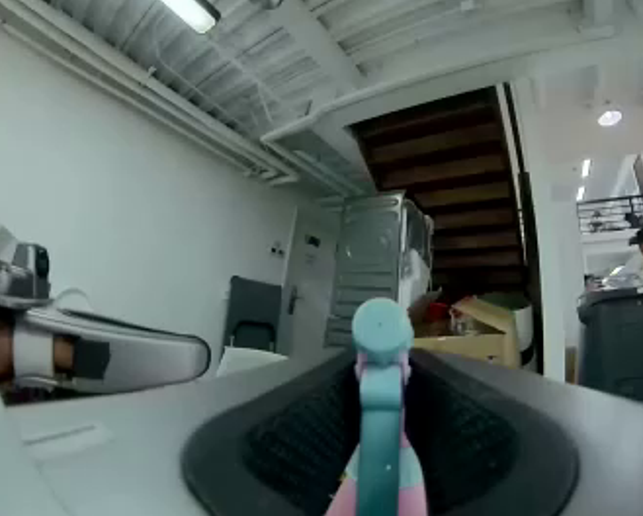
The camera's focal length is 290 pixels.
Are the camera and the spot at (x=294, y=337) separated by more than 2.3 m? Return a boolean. true
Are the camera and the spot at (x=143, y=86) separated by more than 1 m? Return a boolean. true
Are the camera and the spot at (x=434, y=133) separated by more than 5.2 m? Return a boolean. false
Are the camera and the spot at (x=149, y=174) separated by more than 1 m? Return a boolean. true
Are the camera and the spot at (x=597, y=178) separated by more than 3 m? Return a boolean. true
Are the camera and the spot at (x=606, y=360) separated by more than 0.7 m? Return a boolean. true
